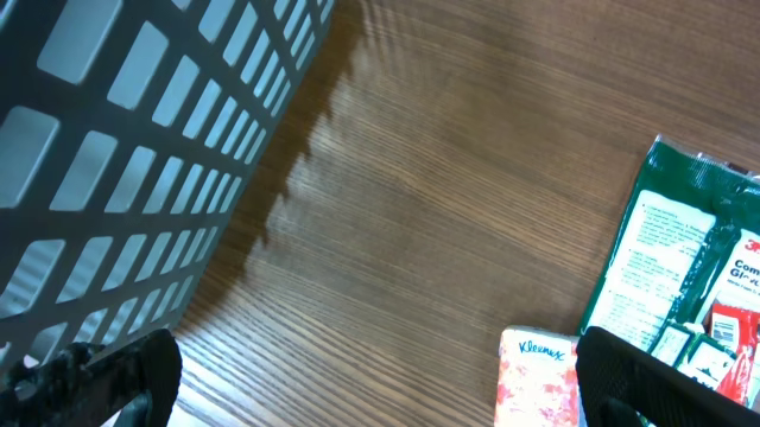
How far is the basket at pixel (107, 141) beyond where the jaws currently end, along the gripper axis? Report lengths in cm. Close to 6.2 cm.
Quick one: lateral offset from the jaws to the basket at pixel (107, 141)? Report lengths in cm. From here, 9.6 cm left.
Operator here: in the gripper camera, should I jog up or down to aim at the basket at pixel (107, 141)? Needs to go up.
